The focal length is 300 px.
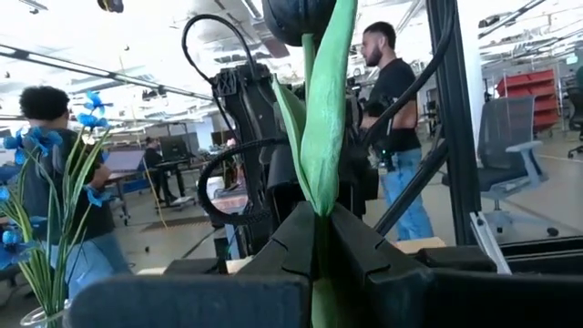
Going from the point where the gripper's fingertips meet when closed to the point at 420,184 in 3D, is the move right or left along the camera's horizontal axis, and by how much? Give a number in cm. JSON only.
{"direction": "right", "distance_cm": 20.6}

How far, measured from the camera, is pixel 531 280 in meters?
0.04

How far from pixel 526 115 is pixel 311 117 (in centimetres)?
327.1

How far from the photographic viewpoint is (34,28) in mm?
3436

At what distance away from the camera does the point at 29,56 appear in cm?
379.2

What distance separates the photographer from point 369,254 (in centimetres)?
6.7

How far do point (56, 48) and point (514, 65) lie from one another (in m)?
6.60

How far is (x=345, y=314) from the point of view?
7.5 centimetres

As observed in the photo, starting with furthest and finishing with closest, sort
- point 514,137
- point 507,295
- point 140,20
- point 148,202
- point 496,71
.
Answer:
point 148,202 > point 496,71 > point 140,20 > point 514,137 > point 507,295

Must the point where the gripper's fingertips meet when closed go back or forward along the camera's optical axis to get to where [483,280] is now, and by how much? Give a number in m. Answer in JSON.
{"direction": "back", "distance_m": 0.074}

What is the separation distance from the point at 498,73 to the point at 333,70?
575.3 centimetres

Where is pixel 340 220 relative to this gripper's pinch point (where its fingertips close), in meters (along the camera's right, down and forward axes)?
(0.004, -0.003, -0.022)

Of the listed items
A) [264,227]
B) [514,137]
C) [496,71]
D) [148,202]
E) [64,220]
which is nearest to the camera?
[64,220]

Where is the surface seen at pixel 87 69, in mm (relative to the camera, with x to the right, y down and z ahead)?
(-3095, -1460, 4400)

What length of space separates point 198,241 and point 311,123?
154.24 inches

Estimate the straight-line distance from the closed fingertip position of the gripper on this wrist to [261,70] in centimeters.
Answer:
34.7

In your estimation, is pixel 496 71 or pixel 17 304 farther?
pixel 496 71

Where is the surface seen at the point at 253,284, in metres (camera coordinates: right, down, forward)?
(-0.005, 0.014, 0.036)

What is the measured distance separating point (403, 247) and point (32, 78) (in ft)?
17.99

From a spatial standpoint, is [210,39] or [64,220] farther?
[210,39]

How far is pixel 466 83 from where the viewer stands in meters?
0.46

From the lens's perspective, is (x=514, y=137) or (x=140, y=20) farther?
(x=140, y=20)

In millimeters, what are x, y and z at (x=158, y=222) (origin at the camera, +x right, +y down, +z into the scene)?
(-2228, 923, 4838)

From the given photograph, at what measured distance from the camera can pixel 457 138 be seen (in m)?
0.47

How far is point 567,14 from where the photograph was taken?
4.24 m

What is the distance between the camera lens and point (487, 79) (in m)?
4.69

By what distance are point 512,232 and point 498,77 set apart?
3.34 m
